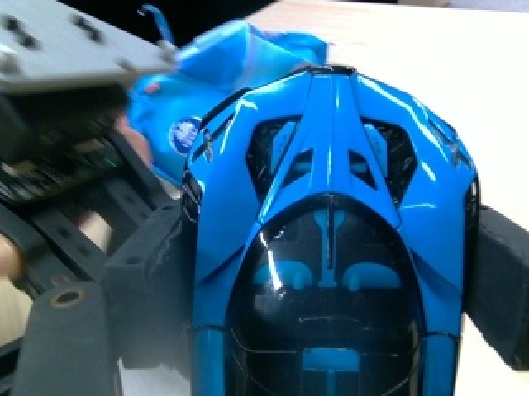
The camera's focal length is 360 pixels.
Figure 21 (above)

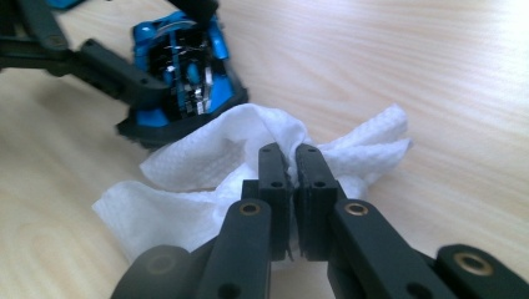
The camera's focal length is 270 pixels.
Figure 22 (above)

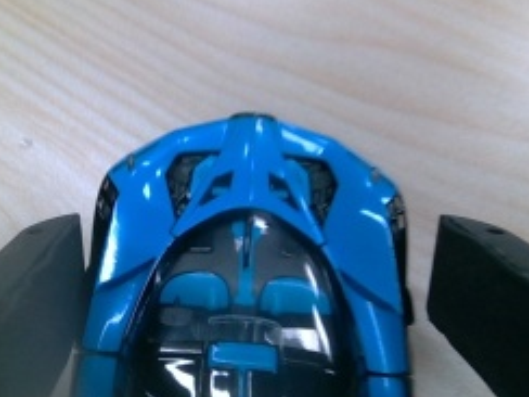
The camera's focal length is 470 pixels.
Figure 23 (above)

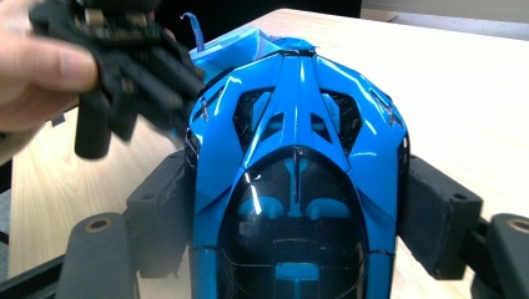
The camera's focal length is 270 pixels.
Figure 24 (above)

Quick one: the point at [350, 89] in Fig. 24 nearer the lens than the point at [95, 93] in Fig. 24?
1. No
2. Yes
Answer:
2
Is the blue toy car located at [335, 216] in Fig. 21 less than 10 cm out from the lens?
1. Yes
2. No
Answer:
1
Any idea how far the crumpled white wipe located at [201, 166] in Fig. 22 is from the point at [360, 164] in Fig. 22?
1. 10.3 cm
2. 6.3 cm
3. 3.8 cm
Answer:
2
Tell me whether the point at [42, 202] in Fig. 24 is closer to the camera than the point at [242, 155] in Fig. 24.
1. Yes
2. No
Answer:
2
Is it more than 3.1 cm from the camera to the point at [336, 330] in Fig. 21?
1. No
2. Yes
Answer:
2
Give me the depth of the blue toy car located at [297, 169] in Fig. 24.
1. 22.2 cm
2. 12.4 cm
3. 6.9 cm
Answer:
3
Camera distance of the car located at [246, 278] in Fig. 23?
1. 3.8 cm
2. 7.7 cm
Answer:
2
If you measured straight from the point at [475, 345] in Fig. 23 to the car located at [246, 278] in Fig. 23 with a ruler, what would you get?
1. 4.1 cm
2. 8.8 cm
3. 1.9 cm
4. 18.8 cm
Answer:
1
